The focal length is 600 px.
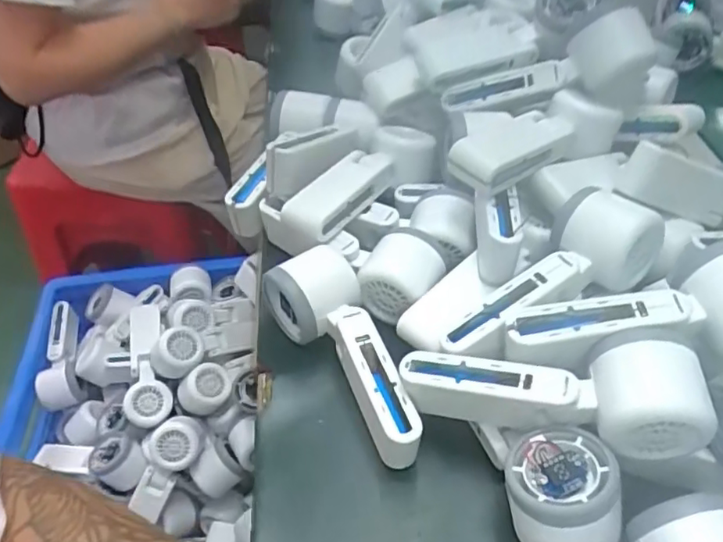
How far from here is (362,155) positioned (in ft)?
1.64

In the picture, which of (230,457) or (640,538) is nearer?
(640,538)

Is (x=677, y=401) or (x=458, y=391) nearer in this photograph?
(x=677, y=401)

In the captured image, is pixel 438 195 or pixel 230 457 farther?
pixel 230 457

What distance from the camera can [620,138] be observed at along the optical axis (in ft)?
1.62

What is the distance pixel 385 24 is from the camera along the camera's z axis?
2.096 ft

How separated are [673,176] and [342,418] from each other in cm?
28.8

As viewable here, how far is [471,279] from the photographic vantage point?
0.42m

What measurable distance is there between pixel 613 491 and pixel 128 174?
86.5 centimetres

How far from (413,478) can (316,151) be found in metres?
0.26

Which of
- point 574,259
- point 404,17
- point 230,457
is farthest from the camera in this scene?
point 230,457

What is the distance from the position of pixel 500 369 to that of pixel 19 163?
38.48 inches

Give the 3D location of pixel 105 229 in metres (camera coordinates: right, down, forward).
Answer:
(-0.466, -0.076, 1.109)

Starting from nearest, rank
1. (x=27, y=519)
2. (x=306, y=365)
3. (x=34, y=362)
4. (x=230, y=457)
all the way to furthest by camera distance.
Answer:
(x=27, y=519) < (x=306, y=365) < (x=230, y=457) < (x=34, y=362)

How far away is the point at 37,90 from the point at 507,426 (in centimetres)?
68.1

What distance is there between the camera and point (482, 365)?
35.1 centimetres

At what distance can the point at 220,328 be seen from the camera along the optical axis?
84.3 centimetres

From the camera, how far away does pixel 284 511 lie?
36.9 cm

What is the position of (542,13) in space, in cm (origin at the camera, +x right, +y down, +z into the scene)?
(15.6, -22.1, 51.4)

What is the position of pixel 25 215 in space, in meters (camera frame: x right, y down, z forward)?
(-0.603, -0.099, 1.099)

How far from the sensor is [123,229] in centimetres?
110.4

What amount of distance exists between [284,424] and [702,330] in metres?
0.26

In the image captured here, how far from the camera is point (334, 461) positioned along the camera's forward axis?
38.7 centimetres
